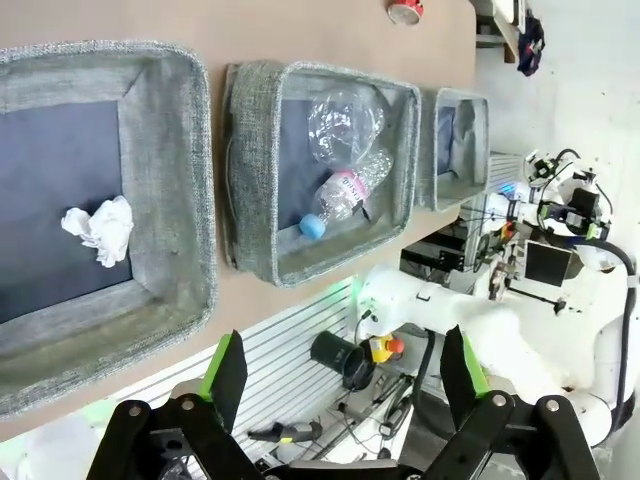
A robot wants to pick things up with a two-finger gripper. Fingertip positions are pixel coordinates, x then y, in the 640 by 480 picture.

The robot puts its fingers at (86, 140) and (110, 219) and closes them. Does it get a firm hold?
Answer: No

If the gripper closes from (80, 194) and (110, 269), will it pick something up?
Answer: Yes

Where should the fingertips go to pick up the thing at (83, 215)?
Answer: [[60, 243], [133, 211]]

